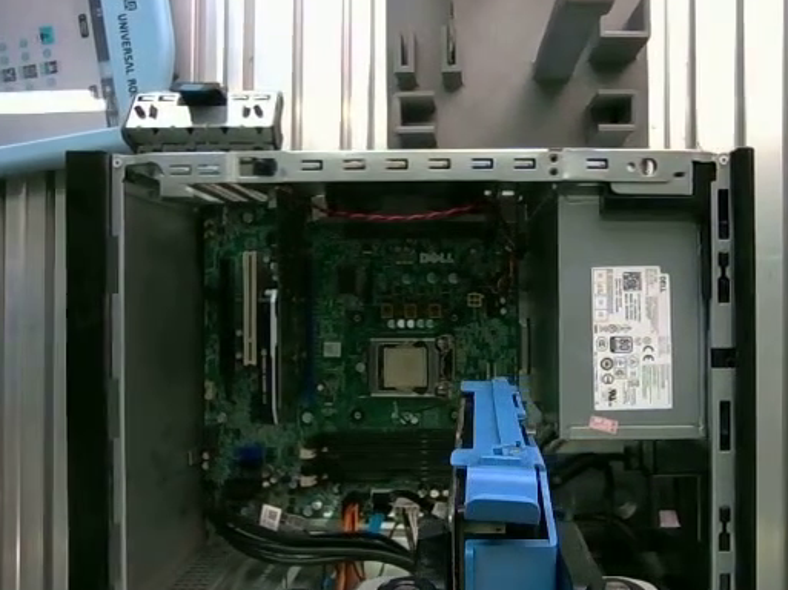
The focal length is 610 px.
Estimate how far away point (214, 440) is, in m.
0.464
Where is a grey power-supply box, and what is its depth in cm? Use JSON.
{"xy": [627, 324], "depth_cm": 33.0}
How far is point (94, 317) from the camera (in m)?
0.313
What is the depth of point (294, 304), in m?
0.426
